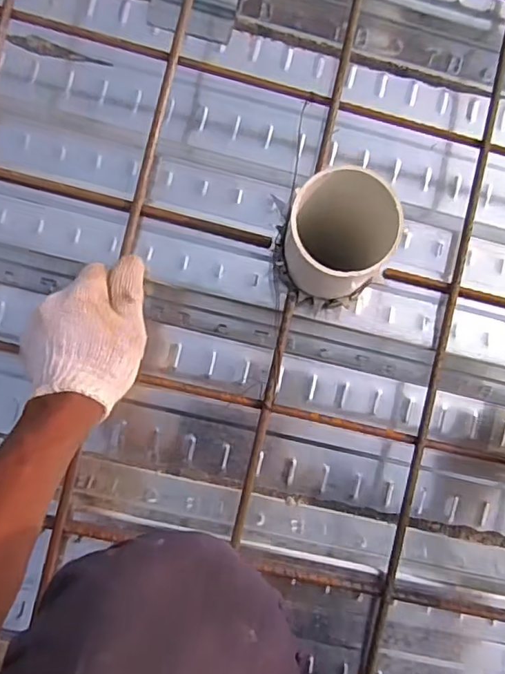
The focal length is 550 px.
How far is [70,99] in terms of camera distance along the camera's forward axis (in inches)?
22.17

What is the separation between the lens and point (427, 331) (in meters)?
0.507

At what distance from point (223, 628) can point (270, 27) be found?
56.0 cm

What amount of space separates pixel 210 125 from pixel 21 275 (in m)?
0.237

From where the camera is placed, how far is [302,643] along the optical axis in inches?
19.94

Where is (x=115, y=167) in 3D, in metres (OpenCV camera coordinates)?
(-0.124, -0.156, 0.521)

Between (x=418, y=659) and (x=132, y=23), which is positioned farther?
(x=132, y=23)

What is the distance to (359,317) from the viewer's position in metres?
0.513

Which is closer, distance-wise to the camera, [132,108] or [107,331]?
[107,331]

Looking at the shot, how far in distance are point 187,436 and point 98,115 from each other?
0.330 meters

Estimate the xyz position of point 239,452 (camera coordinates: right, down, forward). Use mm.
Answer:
(-11, 114, 550)

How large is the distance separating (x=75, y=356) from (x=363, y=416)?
27.6cm

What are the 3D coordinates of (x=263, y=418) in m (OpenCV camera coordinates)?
(0.011, 0.072, 0.492)

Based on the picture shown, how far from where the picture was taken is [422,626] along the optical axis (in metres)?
0.505

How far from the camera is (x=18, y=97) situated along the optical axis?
554mm

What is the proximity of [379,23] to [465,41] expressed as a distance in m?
0.091

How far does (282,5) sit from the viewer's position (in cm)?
56.3

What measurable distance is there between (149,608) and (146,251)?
342mm

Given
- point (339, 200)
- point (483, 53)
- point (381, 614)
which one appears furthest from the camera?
point (483, 53)

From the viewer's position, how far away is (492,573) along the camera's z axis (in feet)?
1.746

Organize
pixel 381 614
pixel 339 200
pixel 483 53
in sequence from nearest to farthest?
pixel 339 200
pixel 381 614
pixel 483 53

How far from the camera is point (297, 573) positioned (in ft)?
1.639

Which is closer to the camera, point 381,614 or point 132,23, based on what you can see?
point 381,614
